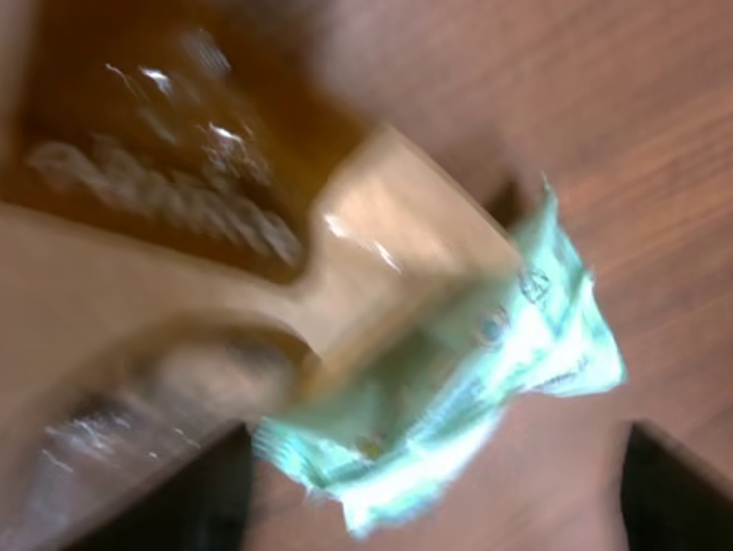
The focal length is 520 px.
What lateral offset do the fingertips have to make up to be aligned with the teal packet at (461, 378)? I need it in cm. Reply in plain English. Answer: 0.8 cm to the right or so.
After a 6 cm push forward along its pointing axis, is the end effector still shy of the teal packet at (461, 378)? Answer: nope
